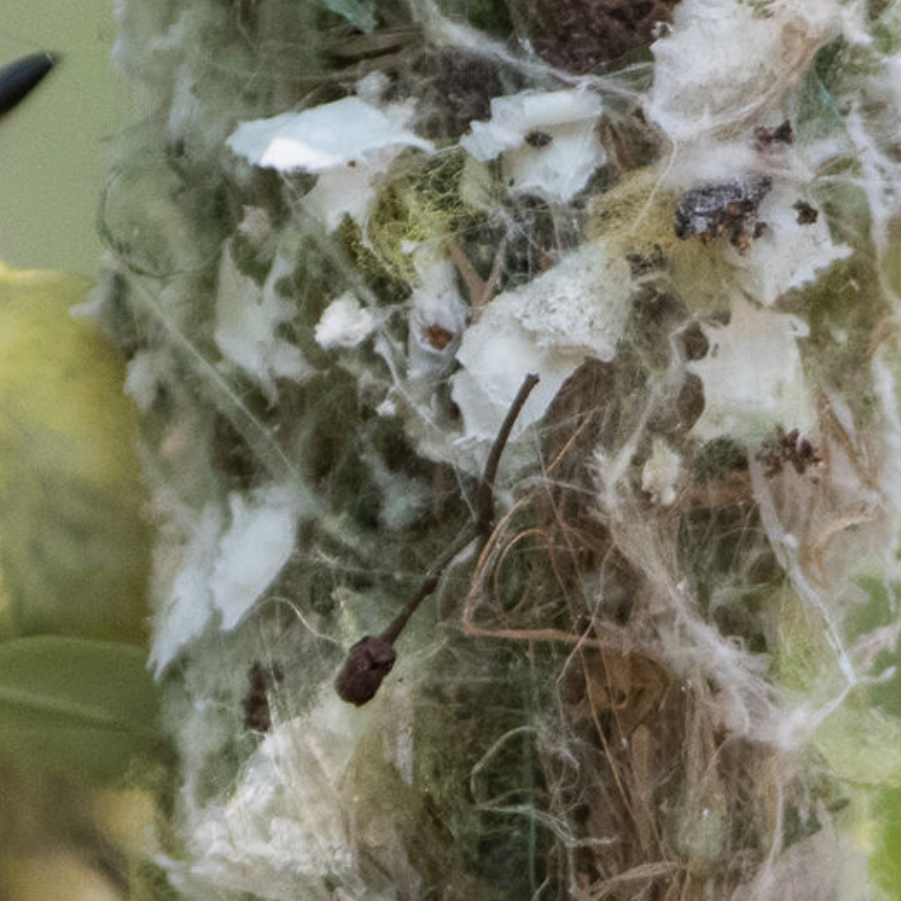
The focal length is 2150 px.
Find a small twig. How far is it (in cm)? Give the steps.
Location: (483, 521)
Edges: (348, 702), (535, 372)
Size in pixels = √((535 - 348)² + (702 - 372)²) = 379 px
Real size ≈ 2.9 cm
Depth = focal length · real size / size in pixels = 2150 · 2.9 / 379 = 16.5 cm
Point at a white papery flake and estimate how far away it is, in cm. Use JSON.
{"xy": [744, 61], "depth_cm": 17.3}
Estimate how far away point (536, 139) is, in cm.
17.4
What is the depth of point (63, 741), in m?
0.193
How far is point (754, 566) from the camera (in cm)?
17.8
